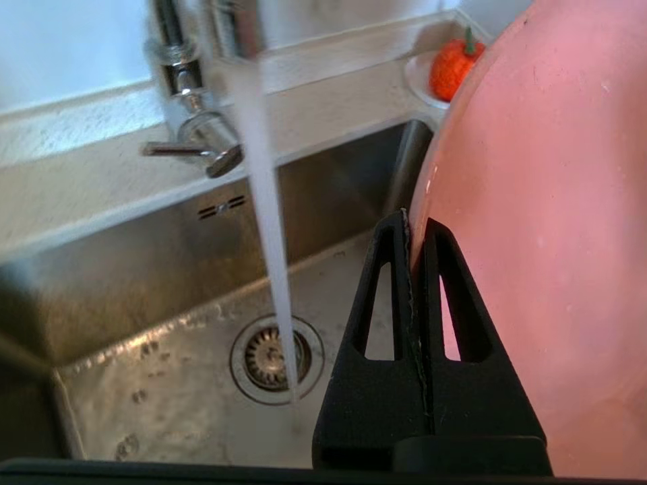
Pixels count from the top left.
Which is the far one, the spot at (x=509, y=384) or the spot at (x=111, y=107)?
the spot at (x=111, y=107)

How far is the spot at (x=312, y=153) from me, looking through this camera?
approx. 19.1 inches

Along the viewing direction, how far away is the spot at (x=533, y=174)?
approx. 6.5 inches

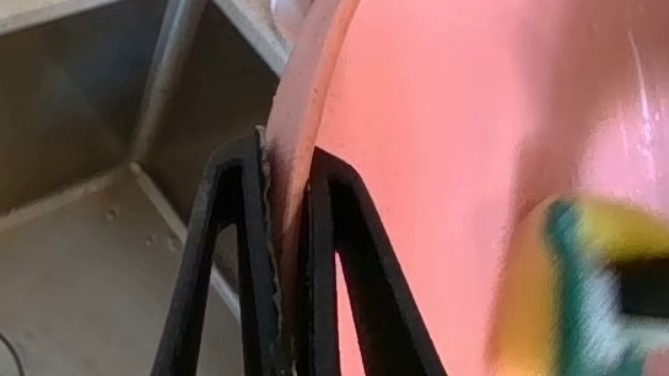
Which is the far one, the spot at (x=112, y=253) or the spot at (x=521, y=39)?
the spot at (x=112, y=253)

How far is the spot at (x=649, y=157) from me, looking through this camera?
approx. 9.7 inches

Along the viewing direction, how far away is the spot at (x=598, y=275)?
approx. 8.8 inches

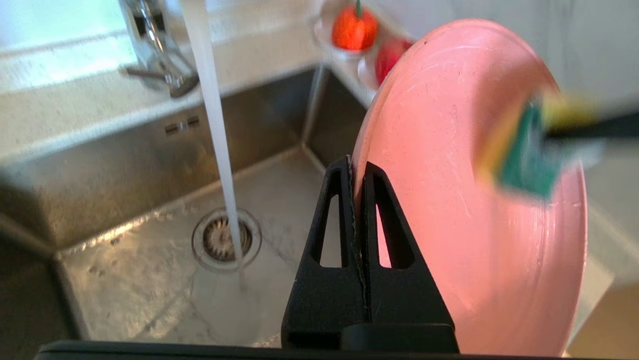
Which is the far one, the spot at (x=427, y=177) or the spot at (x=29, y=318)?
the spot at (x=29, y=318)

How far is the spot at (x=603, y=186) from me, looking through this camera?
approx. 16.4 inches

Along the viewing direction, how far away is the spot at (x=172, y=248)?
approx. 21.4 inches

